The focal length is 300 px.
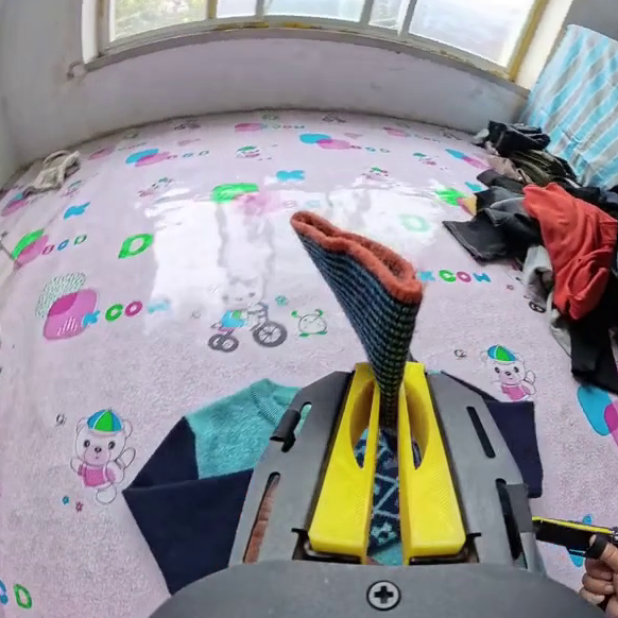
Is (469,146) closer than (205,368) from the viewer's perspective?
No

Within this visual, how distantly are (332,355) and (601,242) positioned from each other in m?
0.719

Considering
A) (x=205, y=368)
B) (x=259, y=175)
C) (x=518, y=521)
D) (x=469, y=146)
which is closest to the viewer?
(x=518, y=521)

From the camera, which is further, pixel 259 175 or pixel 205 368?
pixel 259 175

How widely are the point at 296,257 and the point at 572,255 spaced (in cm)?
64.9

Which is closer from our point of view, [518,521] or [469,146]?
[518,521]

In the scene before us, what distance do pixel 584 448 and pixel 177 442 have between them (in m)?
0.700

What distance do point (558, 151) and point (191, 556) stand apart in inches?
81.30

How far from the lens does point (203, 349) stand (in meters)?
0.487

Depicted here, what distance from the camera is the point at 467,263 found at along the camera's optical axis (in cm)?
66.8

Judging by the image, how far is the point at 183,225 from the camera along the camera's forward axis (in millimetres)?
725

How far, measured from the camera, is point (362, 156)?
41.67 inches

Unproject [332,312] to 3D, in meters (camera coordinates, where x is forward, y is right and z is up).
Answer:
(0.541, 0.042, -0.006)

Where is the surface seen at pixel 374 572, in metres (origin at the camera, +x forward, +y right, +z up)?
(0.041, 0.010, -0.049)

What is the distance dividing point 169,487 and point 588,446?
714 mm

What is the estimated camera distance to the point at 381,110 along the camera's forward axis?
1487 millimetres

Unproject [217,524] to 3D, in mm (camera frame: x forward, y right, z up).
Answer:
(299, -127, -251)

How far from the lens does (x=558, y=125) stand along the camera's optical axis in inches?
43.87

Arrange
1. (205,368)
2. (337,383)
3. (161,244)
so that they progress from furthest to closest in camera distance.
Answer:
(161,244), (205,368), (337,383)

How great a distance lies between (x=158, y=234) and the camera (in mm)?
707

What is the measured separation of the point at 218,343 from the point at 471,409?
46.2 cm

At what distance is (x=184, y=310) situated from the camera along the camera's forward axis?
0.544 m

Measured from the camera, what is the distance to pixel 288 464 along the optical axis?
0.076 meters
